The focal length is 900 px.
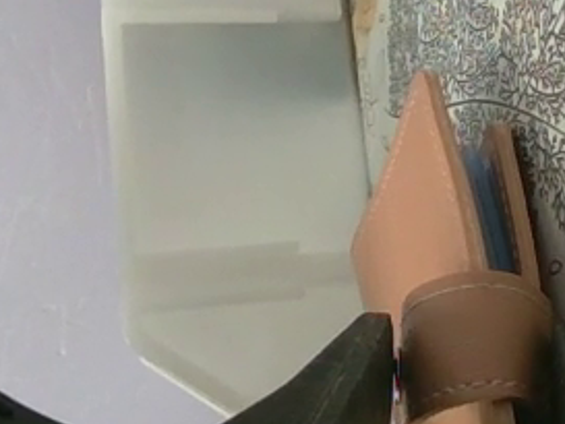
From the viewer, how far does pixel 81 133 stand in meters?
0.727

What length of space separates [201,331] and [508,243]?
0.431 feet

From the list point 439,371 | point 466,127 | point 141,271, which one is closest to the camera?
point 439,371

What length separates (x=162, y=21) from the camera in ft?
0.950

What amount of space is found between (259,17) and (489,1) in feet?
0.414

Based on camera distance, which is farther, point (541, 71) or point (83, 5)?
point (83, 5)

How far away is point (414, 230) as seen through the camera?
0.555ft

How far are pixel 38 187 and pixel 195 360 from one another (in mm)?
478

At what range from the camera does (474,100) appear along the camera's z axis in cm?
19.1

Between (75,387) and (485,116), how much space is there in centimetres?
58.3

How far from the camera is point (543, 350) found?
14.0 centimetres

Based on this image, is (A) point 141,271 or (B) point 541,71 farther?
(A) point 141,271

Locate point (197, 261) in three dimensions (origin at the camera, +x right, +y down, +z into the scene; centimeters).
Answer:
(-2.3, 1.5, 27.6)

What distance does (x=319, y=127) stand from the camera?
29.7 centimetres

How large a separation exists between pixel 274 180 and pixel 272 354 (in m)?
0.054

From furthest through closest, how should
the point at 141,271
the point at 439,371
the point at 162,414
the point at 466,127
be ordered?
the point at 162,414 → the point at 141,271 → the point at 466,127 → the point at 439,371

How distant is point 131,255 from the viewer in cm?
27.4

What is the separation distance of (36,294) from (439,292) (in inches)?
24.01

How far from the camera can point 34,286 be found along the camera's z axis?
716mm

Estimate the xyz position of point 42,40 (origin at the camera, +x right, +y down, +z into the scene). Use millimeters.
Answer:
(-174, -129, 727)

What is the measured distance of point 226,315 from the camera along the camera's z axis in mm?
274

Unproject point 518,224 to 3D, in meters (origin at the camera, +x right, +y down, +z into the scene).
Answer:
(0.044, 0.002, 0.161)
